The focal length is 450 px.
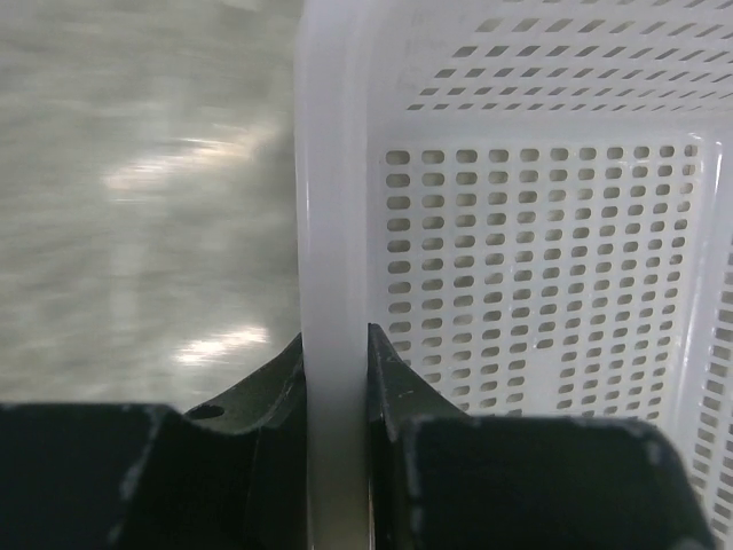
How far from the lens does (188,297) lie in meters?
0.210

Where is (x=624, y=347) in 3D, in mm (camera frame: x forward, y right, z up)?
(240, 140, -38)

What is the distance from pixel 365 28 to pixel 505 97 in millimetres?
113

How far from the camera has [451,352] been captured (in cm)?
22.0

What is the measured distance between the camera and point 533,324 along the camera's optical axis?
225 millimetres

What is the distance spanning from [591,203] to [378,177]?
0.351 feet

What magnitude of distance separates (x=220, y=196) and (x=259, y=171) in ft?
0.069

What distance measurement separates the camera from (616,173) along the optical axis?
21.9 cm

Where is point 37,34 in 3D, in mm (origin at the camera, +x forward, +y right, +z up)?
(175, -129, 96)

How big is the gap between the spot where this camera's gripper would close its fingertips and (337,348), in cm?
5.6

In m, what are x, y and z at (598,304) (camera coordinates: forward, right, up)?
(0.231, 0.121, -0.014)

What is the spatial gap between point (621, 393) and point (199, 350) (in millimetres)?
226

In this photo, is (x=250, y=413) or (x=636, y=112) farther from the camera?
(x=636, y=112)

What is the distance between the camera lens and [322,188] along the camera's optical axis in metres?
0.088

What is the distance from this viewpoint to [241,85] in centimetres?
19.2

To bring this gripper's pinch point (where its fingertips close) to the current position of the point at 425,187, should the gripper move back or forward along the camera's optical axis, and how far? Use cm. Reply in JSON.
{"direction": "forward", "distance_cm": 5.1}

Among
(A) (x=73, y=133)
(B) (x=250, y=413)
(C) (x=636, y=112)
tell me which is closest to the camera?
(B) (x=250, y=413)

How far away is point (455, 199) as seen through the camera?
0.671 feet

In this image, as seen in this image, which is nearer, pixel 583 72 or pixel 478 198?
pixel 583 72

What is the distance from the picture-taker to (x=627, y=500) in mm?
30

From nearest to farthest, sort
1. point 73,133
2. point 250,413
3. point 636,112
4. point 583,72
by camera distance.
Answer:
point 250,413
point 583,72
point 73,133
point 636,112

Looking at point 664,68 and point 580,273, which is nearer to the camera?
point 664,68

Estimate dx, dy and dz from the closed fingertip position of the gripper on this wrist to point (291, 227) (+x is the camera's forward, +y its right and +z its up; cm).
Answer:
(6.1, -2.8, 4.1)

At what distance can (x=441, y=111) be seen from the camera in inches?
7.44

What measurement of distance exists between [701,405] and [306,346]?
265 millimetres

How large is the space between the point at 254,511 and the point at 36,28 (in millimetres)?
207

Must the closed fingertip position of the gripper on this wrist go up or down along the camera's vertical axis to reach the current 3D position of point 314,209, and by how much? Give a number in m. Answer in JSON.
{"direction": "up", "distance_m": 0.031}
